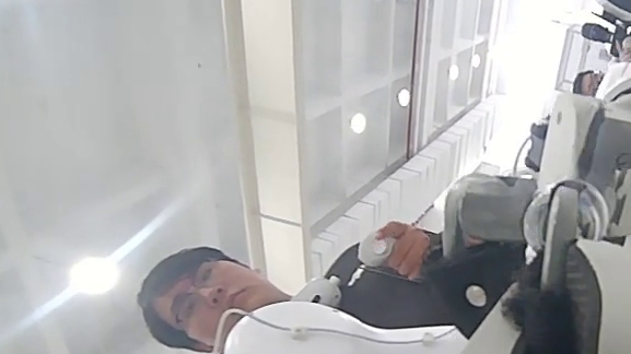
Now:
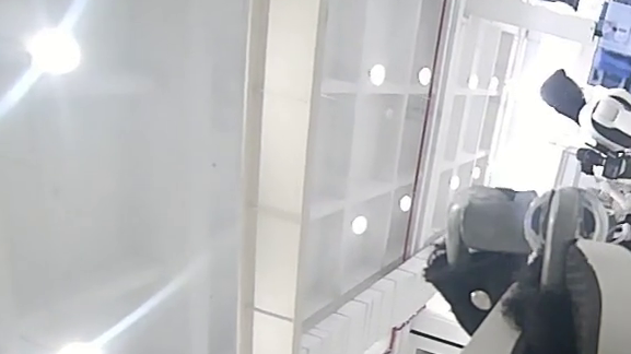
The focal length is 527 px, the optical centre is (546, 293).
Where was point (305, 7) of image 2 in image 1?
out of view
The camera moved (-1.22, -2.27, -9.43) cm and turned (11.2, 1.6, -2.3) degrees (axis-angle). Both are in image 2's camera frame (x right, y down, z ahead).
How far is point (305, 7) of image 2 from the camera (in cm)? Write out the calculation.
Same point in image 1: out of view, so can't triangulate
Depth by eye ≈ 386.2 cm
